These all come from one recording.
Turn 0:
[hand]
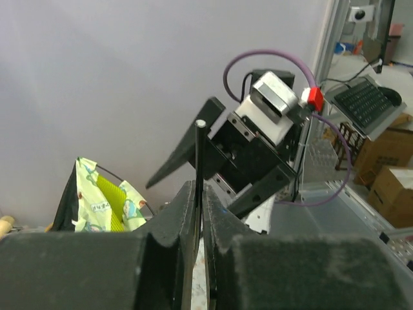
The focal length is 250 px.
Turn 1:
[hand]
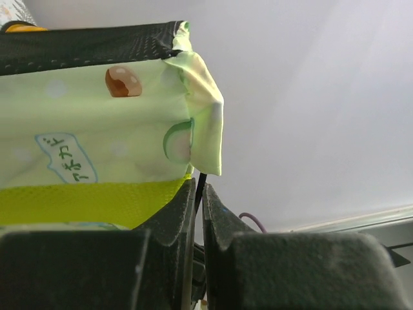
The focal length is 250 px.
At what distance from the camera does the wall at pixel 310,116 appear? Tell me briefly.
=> Around 68.7 cm.
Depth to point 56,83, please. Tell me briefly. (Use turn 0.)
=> 64.4 cm, roughly.
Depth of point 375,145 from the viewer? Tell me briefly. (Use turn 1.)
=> 73.4 cm, roughly.
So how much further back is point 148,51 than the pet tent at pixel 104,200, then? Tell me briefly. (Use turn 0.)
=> 10.8 cm farther.
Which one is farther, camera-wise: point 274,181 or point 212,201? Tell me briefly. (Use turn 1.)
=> Point 274,181, I'd say.
